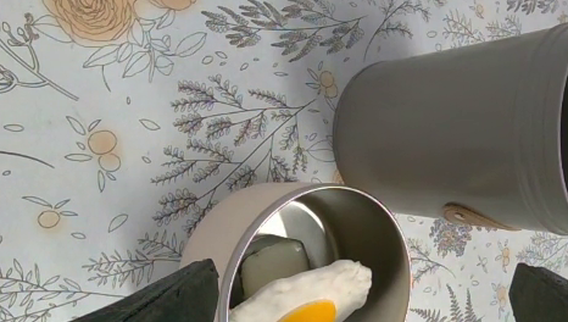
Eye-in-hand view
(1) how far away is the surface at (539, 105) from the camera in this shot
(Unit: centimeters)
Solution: Looks like 21.5 cm.
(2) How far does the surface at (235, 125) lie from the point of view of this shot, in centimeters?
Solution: Around 30.4 cm.
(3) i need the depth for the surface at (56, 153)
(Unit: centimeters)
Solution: 25.8 cm.
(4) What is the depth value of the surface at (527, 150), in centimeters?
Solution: It's about 22.1 cm away.
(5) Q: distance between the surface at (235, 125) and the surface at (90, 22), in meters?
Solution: They're about 0.084 m apart.
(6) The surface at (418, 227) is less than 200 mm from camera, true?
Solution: no
